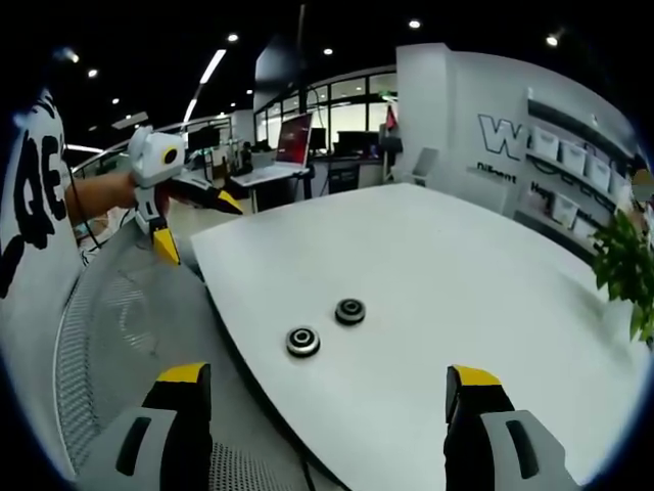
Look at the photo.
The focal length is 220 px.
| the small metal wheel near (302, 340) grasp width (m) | 0.04 |
